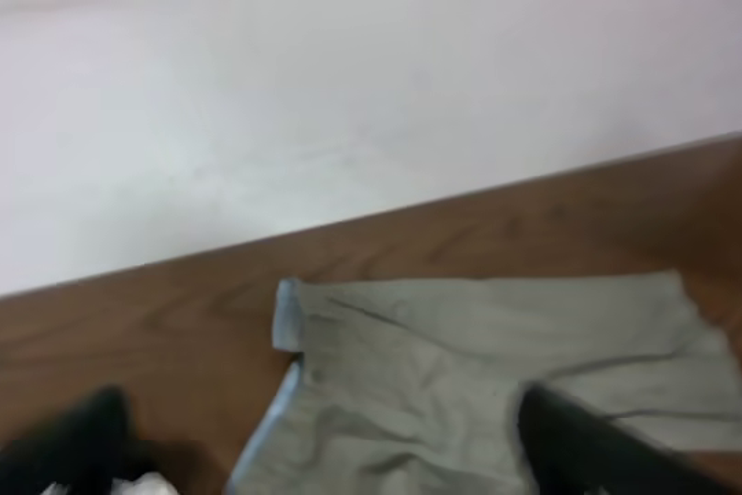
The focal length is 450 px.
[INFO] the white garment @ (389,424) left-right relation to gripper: right
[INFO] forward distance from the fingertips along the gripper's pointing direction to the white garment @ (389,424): 29.4 centimeters
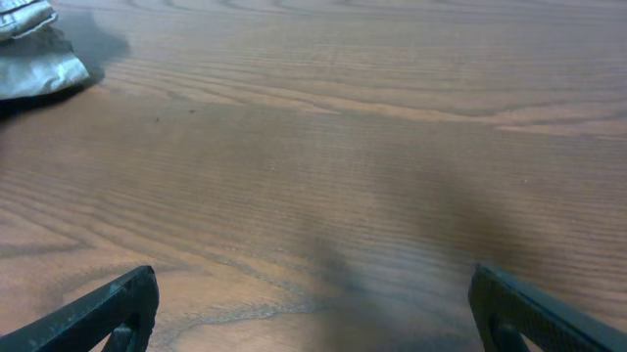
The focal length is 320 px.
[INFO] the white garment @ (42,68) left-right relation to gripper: left
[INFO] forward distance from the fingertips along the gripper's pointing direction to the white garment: 29.9 centimeters
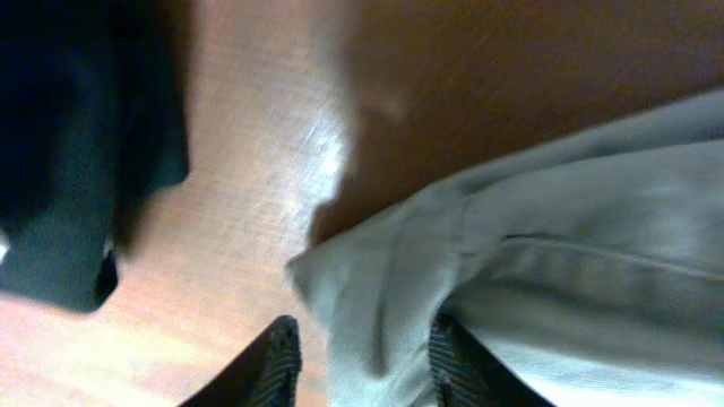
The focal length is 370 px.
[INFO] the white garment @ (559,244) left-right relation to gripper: right
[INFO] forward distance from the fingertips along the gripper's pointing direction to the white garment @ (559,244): 1.1 centimeters
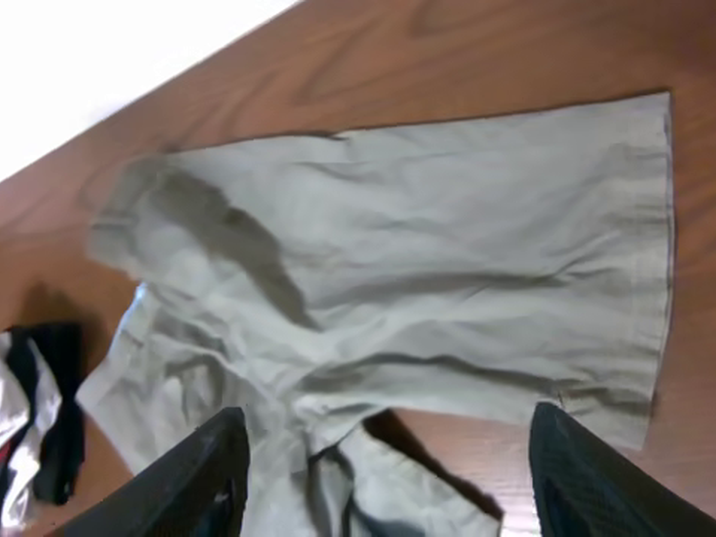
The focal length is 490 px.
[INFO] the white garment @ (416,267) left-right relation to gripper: right
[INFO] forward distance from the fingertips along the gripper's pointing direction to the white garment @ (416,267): 29.5 centimeters
